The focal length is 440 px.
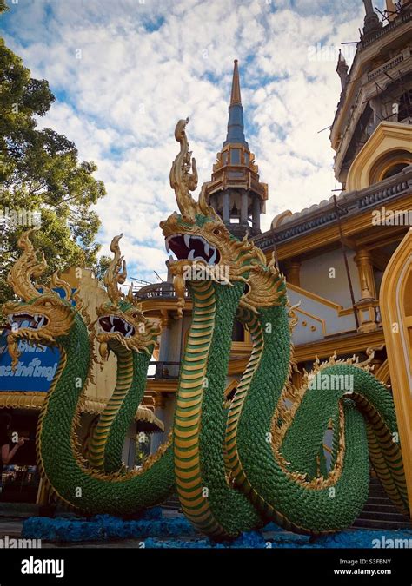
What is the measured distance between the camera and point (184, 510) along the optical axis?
12.0 ft

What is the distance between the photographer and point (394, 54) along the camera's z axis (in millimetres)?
16109

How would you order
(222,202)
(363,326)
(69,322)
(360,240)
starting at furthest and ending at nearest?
1. (222,202)
2. (360,240)
3. (363,326)
4. (69,322)

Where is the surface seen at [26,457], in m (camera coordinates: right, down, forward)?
(-4.04, 3.70, 9.89)

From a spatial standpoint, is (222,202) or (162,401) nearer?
(162,401)

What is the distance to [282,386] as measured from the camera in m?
4.45

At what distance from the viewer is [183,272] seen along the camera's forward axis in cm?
382

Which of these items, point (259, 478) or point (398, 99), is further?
point (398, 99)

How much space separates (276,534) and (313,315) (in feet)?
19.4

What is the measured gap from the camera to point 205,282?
13.3 feet

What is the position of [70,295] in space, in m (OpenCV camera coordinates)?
(-2.28, 0.04, 7.41)

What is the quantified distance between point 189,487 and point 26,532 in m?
3.22

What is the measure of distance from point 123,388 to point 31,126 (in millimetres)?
8458

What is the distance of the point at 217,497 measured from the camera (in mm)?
3672

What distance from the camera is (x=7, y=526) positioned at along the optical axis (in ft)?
22.7

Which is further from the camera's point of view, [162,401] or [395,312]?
[162,401]

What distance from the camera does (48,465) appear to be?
19.3 ft

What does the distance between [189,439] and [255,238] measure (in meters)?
10.1

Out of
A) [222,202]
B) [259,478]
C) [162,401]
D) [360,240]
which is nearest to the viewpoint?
[259,478]

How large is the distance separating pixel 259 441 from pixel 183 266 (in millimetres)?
1730

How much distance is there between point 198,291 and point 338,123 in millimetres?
18610

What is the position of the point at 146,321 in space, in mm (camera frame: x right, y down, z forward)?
(-1037, 499, 7645)

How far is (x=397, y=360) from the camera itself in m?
5.02
